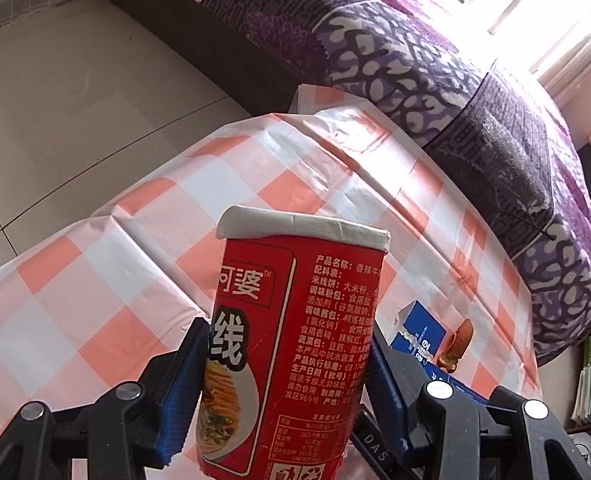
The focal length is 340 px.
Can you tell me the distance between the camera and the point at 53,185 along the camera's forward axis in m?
0.495

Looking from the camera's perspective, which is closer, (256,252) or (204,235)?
(256,252)

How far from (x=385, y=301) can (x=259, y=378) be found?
11.04 inches

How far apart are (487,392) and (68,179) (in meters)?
0.744

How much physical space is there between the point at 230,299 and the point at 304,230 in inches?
1.15

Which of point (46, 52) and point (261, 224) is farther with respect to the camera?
point (46, 52)

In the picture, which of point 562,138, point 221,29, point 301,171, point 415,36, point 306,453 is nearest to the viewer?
point 306,453

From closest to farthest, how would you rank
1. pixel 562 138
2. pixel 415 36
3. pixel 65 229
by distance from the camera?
pixel 65 229
pixel 415 36
pixel 562 138

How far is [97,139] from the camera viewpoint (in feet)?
1.884

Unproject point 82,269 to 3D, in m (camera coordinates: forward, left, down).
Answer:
(0.232, 0.168, 0.024)

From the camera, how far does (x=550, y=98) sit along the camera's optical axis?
1.305 meters

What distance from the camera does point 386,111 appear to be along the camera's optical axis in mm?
548

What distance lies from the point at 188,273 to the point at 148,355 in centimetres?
7.6

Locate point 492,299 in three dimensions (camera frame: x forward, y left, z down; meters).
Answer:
(0.424, -0.282, 0.084)

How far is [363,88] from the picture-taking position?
548mm

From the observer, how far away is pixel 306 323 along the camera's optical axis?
0.091 metres

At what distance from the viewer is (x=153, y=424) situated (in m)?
0.068

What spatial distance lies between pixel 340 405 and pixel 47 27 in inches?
44.37

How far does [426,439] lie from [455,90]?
0.604 metres

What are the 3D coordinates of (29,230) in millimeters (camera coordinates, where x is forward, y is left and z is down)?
(444, 444, -17)

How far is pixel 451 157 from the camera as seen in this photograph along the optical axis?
525 mm

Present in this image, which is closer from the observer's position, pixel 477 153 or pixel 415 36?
pixel 477 153

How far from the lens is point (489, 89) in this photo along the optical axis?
1.954 ft
